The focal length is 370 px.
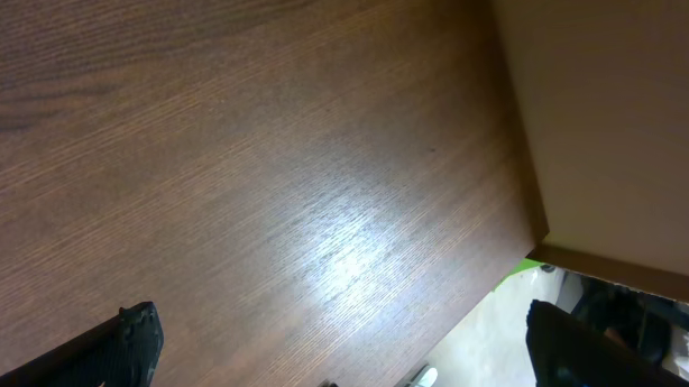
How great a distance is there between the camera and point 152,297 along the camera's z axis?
26.5 cm

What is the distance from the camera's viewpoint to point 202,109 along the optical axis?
265mm

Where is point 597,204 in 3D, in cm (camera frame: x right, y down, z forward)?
(29.4, 1.3, 42.7)

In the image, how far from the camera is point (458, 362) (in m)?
1.46

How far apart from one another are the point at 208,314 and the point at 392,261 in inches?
7.14

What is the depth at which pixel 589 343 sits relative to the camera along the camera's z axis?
2.89 inches

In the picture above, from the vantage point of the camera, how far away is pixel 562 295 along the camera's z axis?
1747 millimetres

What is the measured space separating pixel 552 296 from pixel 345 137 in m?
1.79

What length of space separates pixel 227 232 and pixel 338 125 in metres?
0.13

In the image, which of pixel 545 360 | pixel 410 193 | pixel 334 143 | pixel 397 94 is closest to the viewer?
pixel 545 360

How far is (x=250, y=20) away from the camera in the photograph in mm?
274

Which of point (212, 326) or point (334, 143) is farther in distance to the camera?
point (334, 143)

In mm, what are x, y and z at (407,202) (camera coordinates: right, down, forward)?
(65, 9, 375)

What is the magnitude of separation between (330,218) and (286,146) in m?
0.08

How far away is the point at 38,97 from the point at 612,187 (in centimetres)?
52.1

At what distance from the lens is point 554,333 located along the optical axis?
0.08 meters

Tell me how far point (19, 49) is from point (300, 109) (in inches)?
7.22

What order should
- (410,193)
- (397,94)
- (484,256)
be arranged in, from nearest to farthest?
(397,94) < (410,193) < (484,256)

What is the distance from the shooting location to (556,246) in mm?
496

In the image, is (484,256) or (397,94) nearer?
(397,94)

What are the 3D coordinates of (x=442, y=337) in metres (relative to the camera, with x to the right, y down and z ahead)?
(0.114, 0.166, 0.425)

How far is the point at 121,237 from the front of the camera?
0.25m

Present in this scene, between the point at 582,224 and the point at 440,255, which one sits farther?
the point at 582,224
